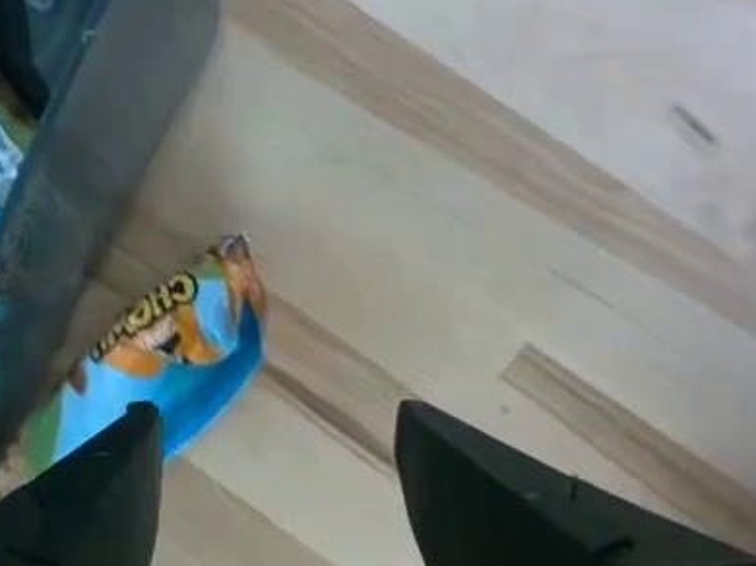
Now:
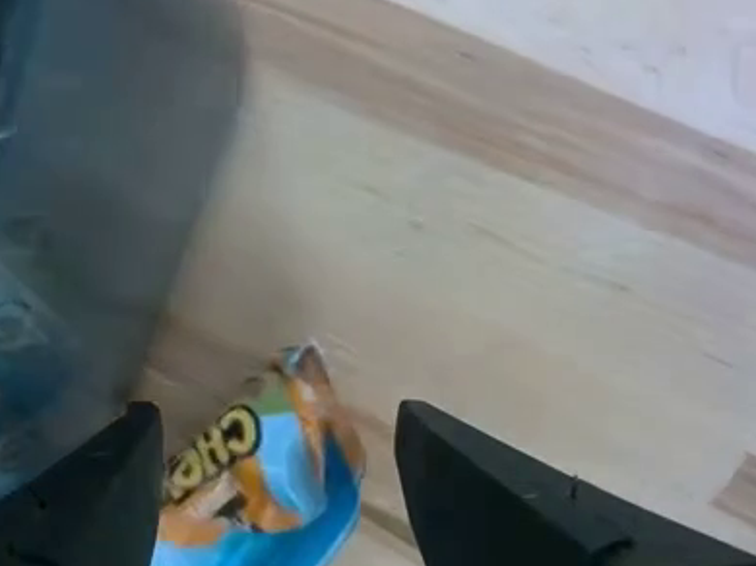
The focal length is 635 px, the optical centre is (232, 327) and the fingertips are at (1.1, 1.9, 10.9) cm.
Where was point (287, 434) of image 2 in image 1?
[216, 293]
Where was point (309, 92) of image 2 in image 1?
[259, 45]
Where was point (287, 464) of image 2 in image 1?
[214, 313]
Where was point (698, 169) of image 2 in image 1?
[515, 140]
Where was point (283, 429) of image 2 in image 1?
[214, 289]
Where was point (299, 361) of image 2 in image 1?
[231, 245]
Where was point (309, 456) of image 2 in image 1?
[230, 310]
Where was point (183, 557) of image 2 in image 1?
[127, 383]
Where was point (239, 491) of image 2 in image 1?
[176, 331]
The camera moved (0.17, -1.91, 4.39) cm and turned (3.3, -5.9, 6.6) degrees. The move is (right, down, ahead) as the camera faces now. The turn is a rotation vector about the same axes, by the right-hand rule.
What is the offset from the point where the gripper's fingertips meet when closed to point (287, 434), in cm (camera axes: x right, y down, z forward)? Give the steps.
In image 1: (216, 293)
Lens distortion: small
Corrected for the turn = (216, 293) rotated by (-3.3, 5.9, -6.6) degrees = (280, 328)
Shift in y = 328 - 434 = -106 px
Pixels from centre = 328 - 327 = 1 px
Depth = (focal length · move down - pixels from centre · move ahead) / shift = (635 · (-1.91) - 1 · 4.39) / (-106) = (-1212.85 - 4.39) / (-106) = -1217.24 / (-106) = 11.5 cm
Right of the camera = (x - centre x) · depth / focal length = (287 - 232) · 11.5 / 635 = 1.0 cm
Down from the camera = (y - centre y) · depth / focal length = (434 - 327) · 11.5 / 635 = 1.9 cm
Offset = (right, down, depth) - fingertips = (1.0, 1.9, 11.5) - (1.1, 1.9, 10.9) = (-0.1, 0.0, 0.6) cm
Would the fingertips close on that exact spot? yes
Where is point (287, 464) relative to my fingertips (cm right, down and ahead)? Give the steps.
In image 1: (214, 313)
Lens distortion: small
Corrected for the turn = (214, 313) rotated by (-3.3, 5.9, -6.6) degrees = (280, 348)
Shift in y = 348 - 464 = -116 px
Pixels from centre = 348 - 327 = 21 px
Depth = (focal length · move down - pixels from centre · move ahead) / shift = (635 · (-1.91) - 21 · 4.39) / (-116) = (-1212.85 - 92.19) / (-116) = -1305.04 / (-116) = 11.3 cm
Right of the camera = (x - centre x) · depth / focal length = (287 - 232) · 11.3 / 635 = 1.0 cm
Down from the camera = (y - centre y) · depth / focal length = (464 - 327) · 11.3 / 635 = 2.4 cm
Offset = (right, down, depth) - fingertips = (1.0, 2.4, 11.3) - (1.1, 1.9, 10.9) = (-0.1, 0.5, 0.4) cm
Would the fingertips close on that exact spot? yes
